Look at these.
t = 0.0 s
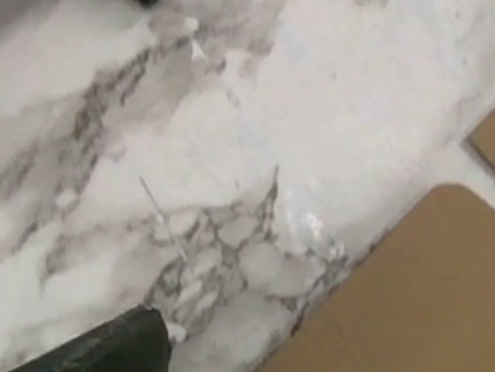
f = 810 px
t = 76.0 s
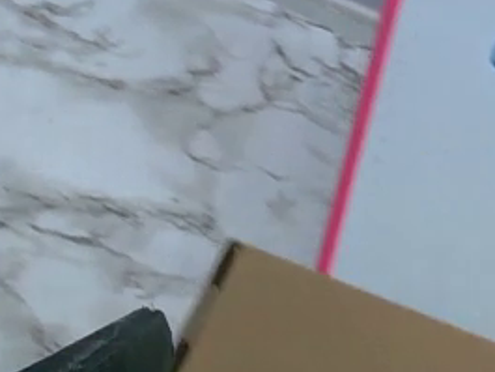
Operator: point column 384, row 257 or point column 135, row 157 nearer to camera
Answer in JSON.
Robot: {"value": "point column 384, row 257"}
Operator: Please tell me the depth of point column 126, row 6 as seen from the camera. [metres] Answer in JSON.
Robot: {"value_m": 0.502}
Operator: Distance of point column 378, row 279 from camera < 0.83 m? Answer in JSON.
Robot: {"value": true}
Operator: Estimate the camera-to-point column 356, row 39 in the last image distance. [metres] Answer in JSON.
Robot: {"value_m": 0.519}
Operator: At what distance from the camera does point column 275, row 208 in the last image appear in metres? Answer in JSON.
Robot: {"value_m": 0.444}
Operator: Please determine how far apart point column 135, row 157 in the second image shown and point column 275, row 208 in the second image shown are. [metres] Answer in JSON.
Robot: {"value_m": 0.076}
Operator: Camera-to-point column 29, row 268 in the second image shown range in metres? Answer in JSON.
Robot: {"value_m": 0.407}
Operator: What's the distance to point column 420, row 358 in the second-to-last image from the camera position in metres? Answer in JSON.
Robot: {"value_m": 0.245}
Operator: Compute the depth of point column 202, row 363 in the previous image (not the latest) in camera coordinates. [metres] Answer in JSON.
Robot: {"value_m": 0.238}
